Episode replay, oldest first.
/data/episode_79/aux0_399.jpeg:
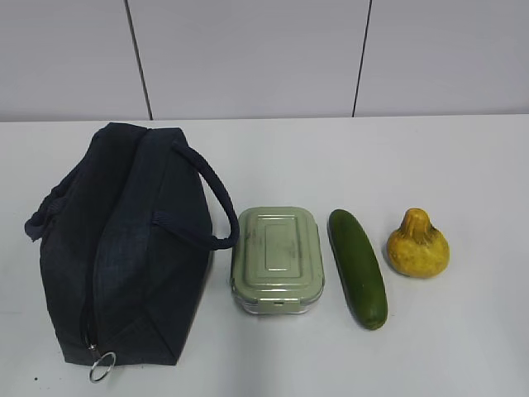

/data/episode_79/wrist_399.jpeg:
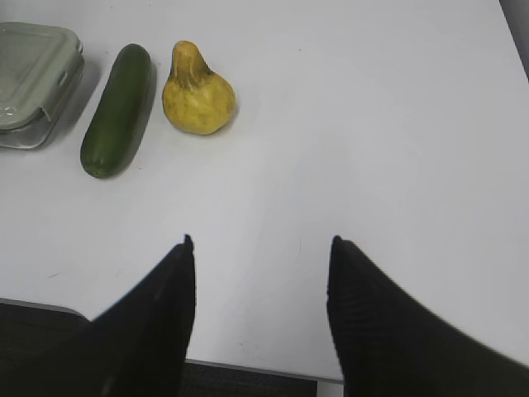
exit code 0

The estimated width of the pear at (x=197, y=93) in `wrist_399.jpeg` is 7.4 centimetres.
